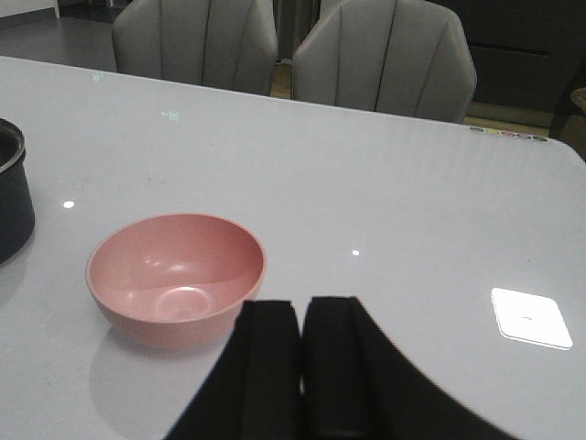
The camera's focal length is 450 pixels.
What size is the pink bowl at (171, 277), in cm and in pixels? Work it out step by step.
Actual size ≈ 13.1 cm
Edges: (87, 280), (261, 280)
Size in pixels = 261 - 87 = 174 px
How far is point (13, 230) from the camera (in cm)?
40.7
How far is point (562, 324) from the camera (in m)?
0.415
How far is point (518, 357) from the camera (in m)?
0.378
